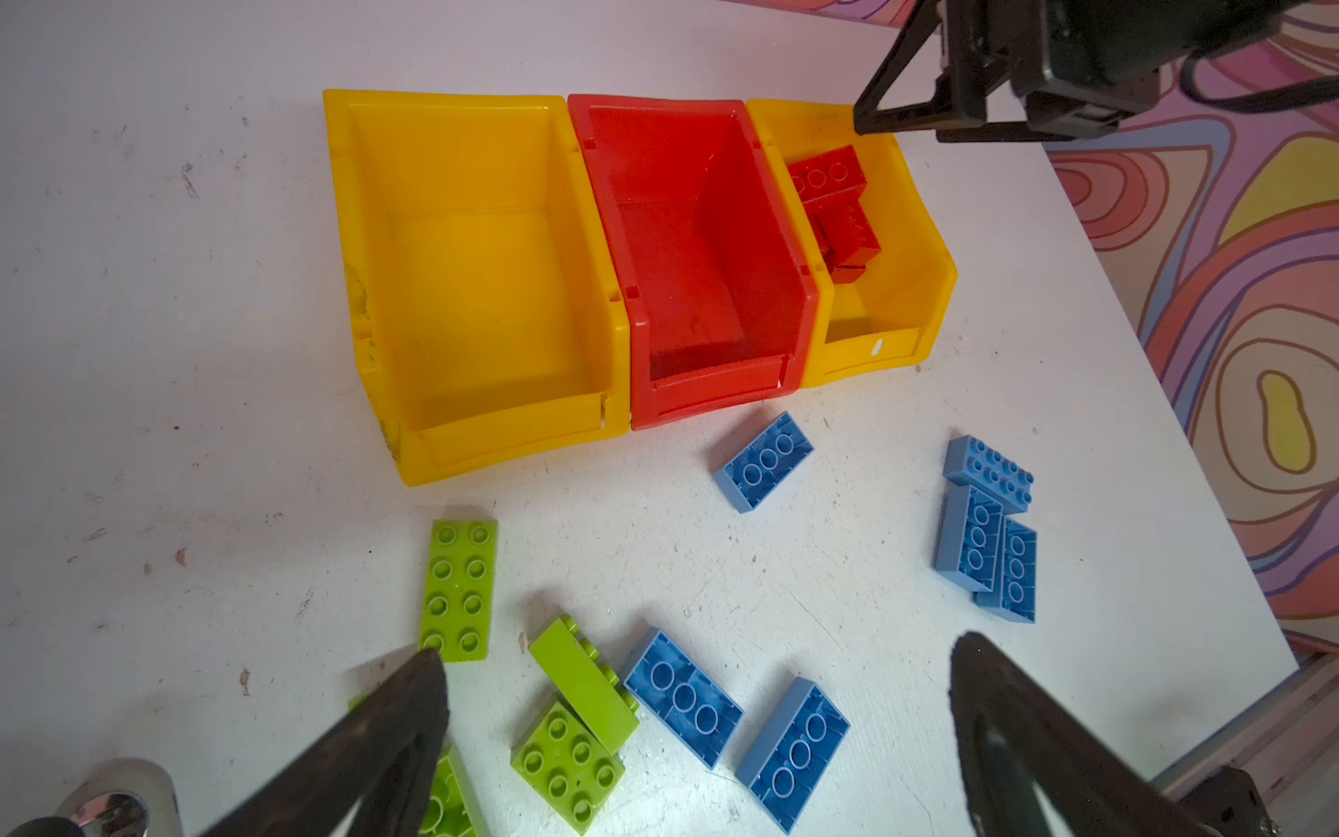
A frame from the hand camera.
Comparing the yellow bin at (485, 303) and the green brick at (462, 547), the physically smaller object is the green brick.
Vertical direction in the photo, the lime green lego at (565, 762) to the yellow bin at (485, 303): up.
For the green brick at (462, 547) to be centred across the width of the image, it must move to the right.
